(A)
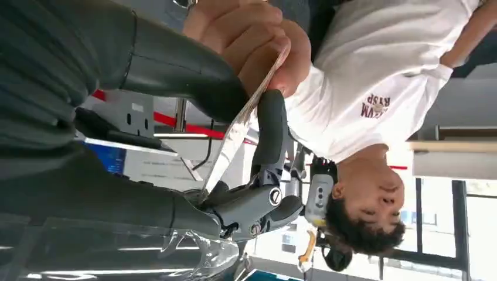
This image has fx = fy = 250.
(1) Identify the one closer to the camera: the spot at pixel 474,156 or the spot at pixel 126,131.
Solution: the spot at pixel 126,131
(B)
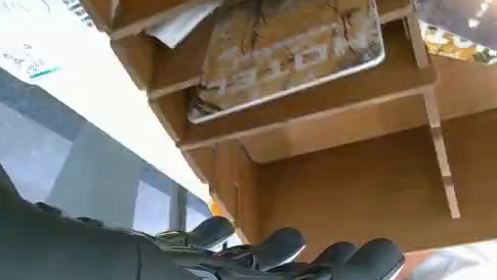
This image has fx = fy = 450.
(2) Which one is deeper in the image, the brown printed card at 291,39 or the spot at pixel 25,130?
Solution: the spot at pixel 25,130
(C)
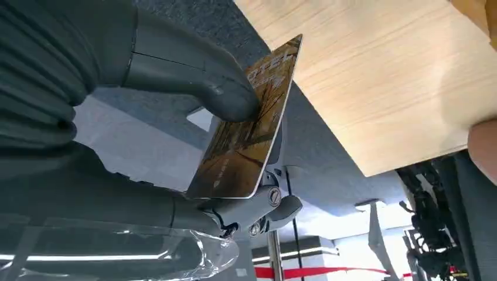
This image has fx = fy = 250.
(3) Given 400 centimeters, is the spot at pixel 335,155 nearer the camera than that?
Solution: yes
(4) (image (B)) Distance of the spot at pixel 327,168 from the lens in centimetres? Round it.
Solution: 24 centimeters
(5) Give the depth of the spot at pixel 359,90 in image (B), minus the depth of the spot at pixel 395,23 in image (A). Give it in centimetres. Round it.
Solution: -44 centimeters
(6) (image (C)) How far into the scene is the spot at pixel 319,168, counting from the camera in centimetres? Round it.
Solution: 241 centimeters
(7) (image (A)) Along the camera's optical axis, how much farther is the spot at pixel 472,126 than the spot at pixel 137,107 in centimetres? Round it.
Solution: 100 centimeters
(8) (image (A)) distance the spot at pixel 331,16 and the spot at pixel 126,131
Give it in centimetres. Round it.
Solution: 87 centimeters
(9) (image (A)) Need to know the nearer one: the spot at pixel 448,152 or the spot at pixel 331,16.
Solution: the spot at pixel 331,16
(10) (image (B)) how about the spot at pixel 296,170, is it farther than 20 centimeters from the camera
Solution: yes
